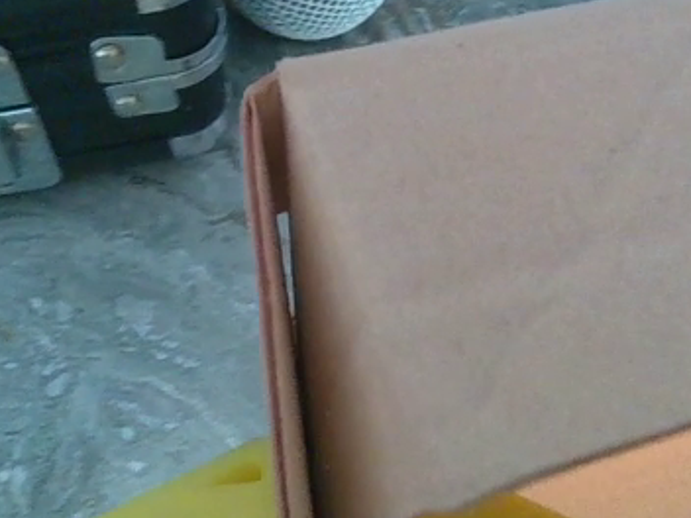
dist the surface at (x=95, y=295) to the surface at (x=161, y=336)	2 cm
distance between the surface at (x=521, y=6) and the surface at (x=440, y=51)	17 cm
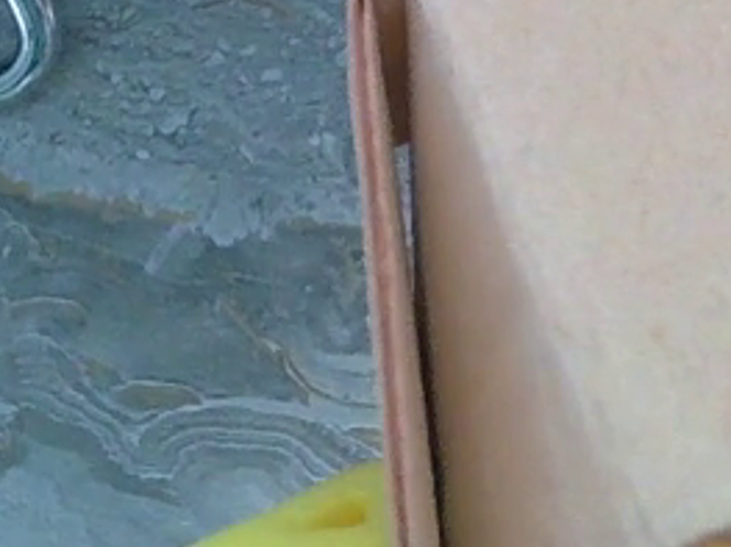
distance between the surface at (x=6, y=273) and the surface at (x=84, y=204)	2 cm
